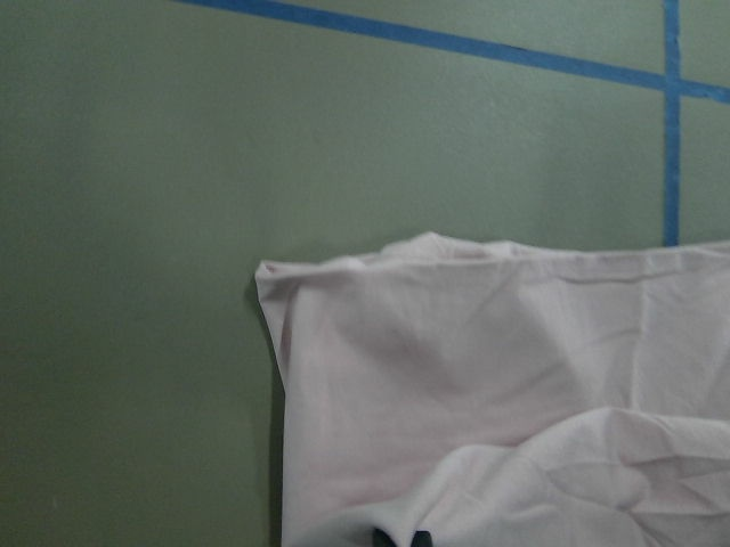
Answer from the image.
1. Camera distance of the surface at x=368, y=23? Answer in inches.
11.2
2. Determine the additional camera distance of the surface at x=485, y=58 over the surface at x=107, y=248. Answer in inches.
1.5
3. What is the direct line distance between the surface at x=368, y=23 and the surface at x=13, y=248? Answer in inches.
8.3
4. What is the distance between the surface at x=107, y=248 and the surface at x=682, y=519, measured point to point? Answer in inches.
12.3
